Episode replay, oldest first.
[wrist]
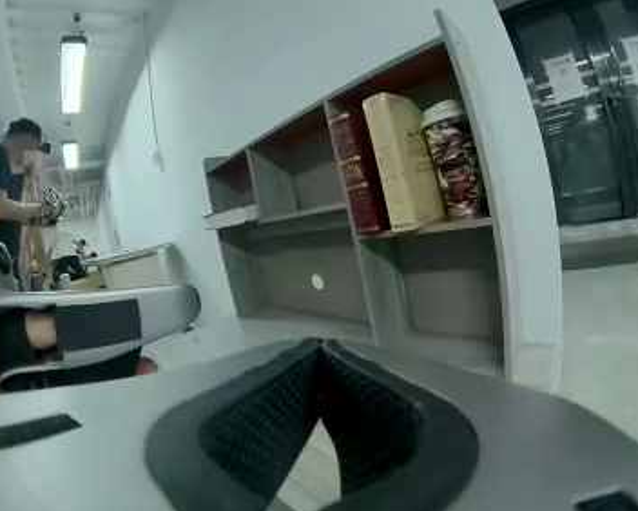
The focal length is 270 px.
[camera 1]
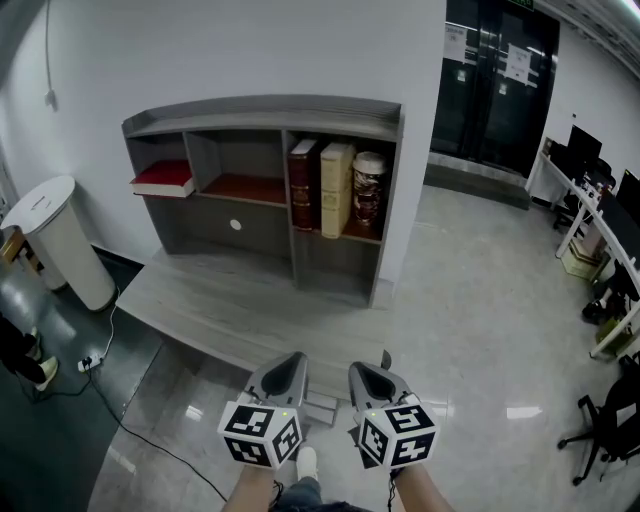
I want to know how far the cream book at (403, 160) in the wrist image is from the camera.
15.3 inches.
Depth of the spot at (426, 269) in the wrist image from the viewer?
22.8 inches.
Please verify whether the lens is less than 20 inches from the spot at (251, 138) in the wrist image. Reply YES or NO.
NO.
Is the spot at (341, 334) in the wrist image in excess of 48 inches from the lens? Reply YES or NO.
NO.
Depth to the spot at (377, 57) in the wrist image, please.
20.0 inches.
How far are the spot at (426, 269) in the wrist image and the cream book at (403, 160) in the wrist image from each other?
11.1 inches.
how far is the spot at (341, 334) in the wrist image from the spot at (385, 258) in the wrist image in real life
10.3 inches.
